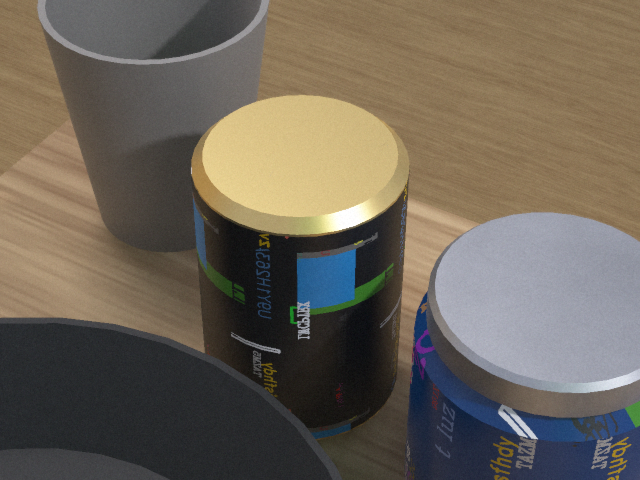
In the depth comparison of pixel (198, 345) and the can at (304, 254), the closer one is the can at (304, 254).
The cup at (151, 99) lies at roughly 518 mm from the camera.
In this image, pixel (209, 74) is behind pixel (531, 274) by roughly 83 mm.
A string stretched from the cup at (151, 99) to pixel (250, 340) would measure 106 mm.
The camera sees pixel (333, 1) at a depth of 1916 mm.
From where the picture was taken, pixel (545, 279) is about 432 mm away.
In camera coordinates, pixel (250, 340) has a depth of 474 mm.
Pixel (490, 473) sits 427 mm from the camera.
